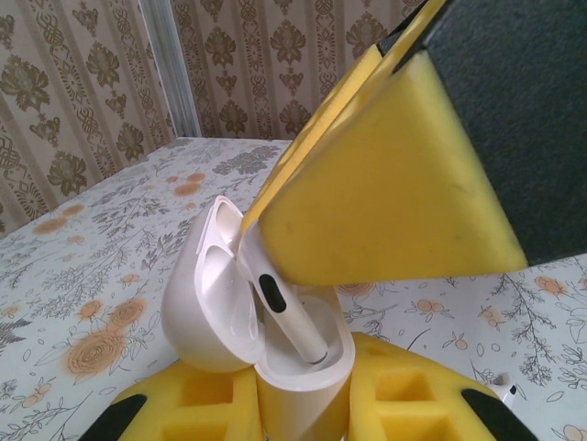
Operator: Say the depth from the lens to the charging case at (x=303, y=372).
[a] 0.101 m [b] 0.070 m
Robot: b
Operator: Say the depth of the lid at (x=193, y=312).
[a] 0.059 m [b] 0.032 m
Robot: a
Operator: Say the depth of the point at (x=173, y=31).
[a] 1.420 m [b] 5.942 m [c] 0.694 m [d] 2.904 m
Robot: c
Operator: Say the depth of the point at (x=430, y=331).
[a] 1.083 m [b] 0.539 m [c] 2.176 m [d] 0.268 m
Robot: d
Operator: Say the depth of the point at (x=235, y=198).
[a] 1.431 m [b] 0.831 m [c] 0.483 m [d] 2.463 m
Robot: c
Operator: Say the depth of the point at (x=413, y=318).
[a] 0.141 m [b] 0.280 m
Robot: b
